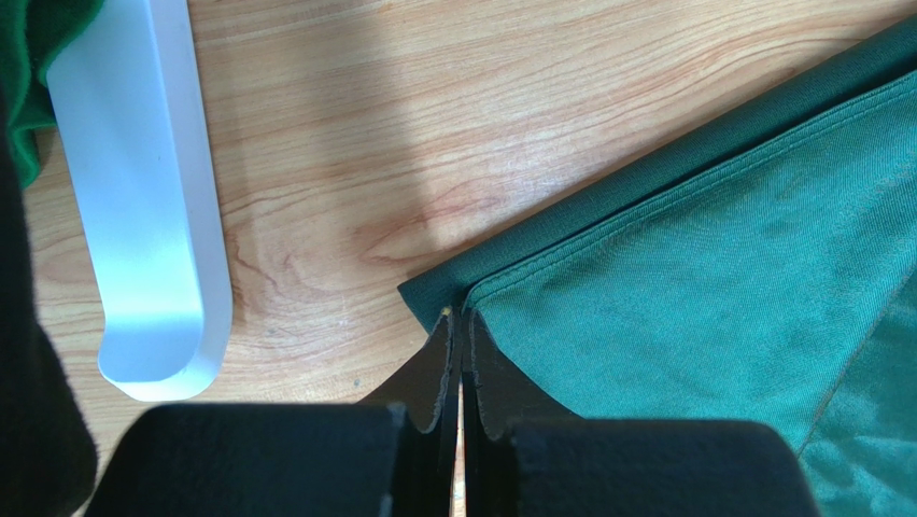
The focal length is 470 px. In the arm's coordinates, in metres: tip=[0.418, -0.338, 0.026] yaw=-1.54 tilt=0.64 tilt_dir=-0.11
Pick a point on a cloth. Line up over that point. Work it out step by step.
Cloth: pixel (42, 24)
Going straight down, the gripper lands at: (458, 304)
Offset right in the picture ≈ -0.100 m
Offset up in the picture ≈ 0.081 m
Picture right, in the arm's axes = (cos(yaw), sin(yaw)) = (cos(-1.54), sin(-1.54)) = (0.031, -1.000)
Picture up, in the arm's axes = (-sin(yaw), cos(yaw)) = (1.000, 0.031)
Move = offset right × picture right + offset up × picture up = -0.100 × (0.031, -1.000) + 0.081 × (1.000, 0.031) = (0.078, 0.103) m
Goal = tip + move = (0.418, -0.338) + (0.078, 0.103) = (0.496, -0.235) m
Distance to move = √(0.078² + 0.103²) = 0.129 m
Lined up to begin with (within 0.02 m)? 0.129 ≥ 0.02, so no
